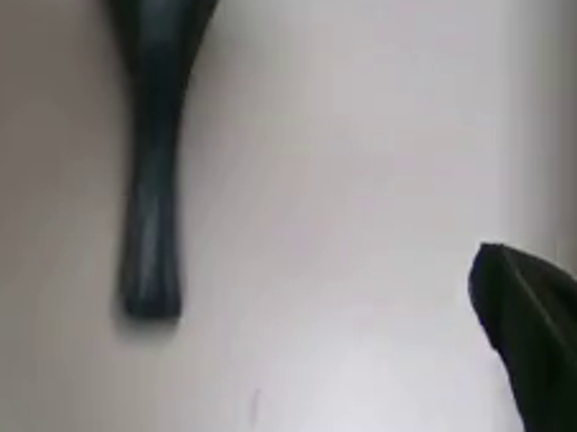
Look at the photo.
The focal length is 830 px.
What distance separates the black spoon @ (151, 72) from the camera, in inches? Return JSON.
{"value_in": 10.0}
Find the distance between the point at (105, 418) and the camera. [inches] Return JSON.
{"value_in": 10.0}
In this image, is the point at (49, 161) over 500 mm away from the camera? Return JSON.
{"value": false}
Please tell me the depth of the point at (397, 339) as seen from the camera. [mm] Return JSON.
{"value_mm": 273}
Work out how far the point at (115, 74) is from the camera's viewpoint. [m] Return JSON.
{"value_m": 0.264}
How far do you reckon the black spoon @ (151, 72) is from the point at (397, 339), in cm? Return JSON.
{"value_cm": 11.4}
